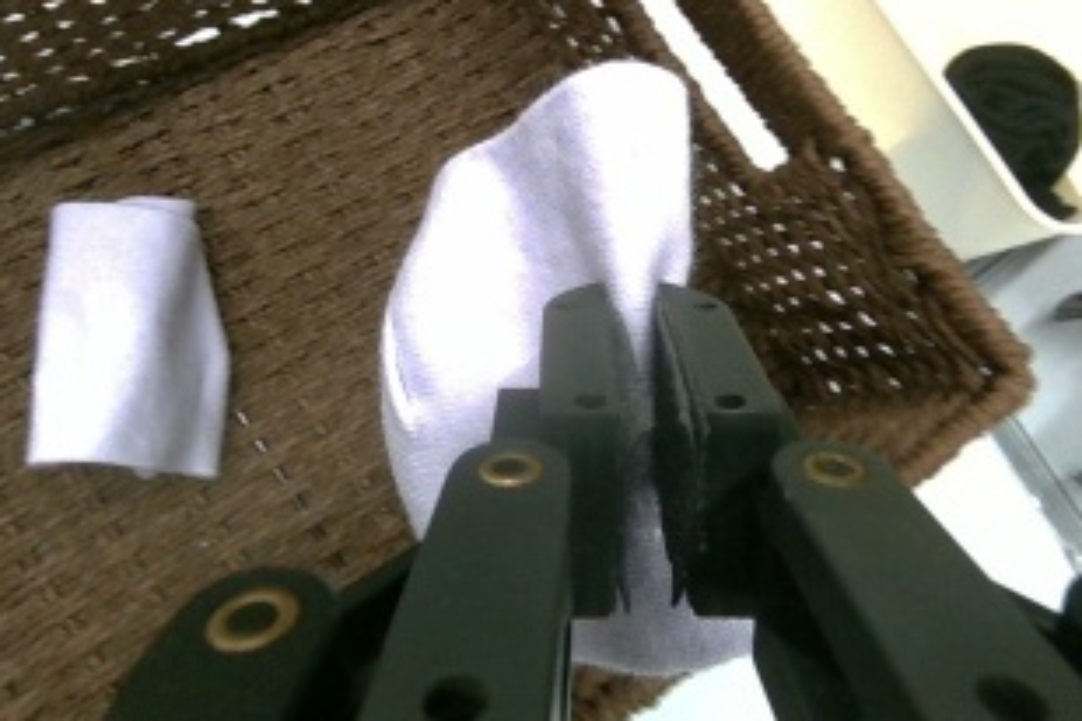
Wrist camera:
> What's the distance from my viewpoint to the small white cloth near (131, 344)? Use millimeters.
227 mm
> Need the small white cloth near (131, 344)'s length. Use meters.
0.084 m
